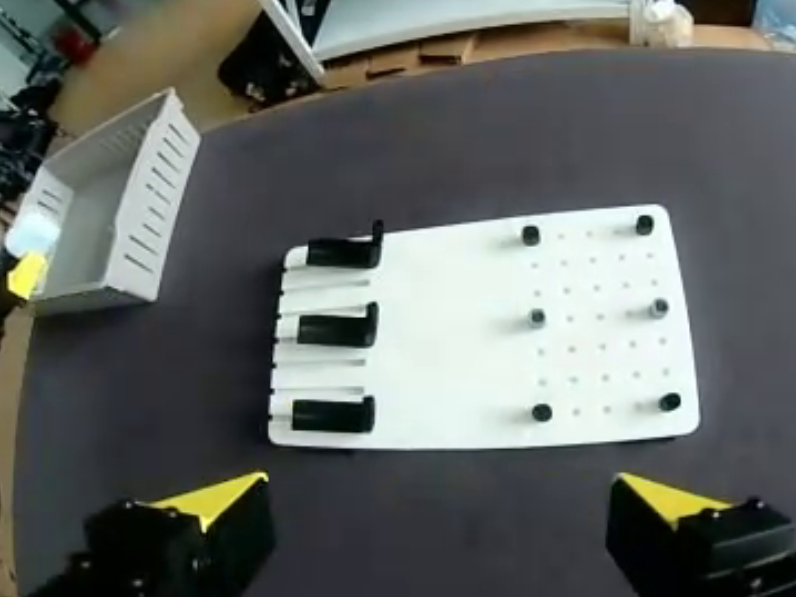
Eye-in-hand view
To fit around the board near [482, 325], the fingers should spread 16 cm.
